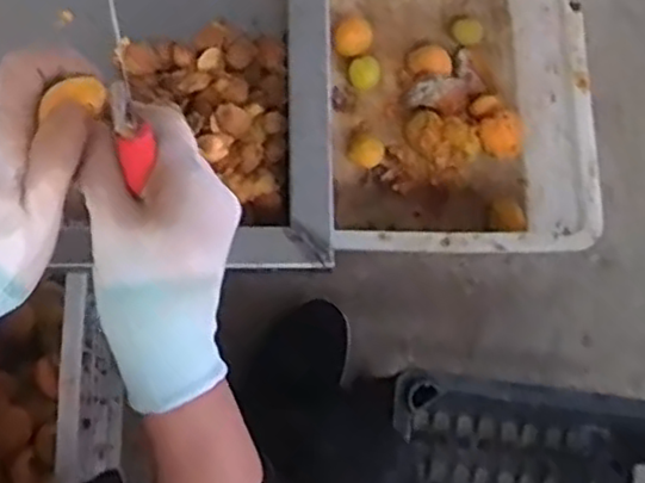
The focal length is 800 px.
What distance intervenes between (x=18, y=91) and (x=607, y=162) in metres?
0.65

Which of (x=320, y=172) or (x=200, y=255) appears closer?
(x=200, y=255)

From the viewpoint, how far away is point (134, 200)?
1.227 ft

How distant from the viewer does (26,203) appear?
0.36 meters

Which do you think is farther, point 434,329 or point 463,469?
point 434,329

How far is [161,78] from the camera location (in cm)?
54.6

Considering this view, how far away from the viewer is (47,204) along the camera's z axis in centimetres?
36.8

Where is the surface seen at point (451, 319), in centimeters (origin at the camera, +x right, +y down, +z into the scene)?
(14.3, 8.7, 93.6)

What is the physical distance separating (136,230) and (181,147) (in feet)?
0.15

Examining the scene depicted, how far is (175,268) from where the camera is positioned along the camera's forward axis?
0.37 meters

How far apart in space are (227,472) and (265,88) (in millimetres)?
273

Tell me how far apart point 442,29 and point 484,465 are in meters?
0.51

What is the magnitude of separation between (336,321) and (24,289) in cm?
56.1

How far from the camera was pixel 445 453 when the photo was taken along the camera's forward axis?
85.7 cm

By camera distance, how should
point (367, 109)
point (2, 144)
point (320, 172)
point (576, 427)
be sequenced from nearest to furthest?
point (2, 144) < point (320, 172) < point (576, 427) < point (367, 109)

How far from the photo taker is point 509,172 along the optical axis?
3.098 ft

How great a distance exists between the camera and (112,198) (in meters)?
0.37

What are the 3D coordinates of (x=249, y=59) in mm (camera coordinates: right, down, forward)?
(-51, -127, 555)

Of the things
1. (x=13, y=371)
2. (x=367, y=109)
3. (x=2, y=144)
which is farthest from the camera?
(x=367, y=109)

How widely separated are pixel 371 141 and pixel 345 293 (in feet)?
0.59

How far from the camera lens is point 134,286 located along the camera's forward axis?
1.208 feet

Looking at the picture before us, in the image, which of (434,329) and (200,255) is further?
(434,329)

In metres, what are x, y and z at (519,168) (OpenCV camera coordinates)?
(0.221, -0.084, 0.945)
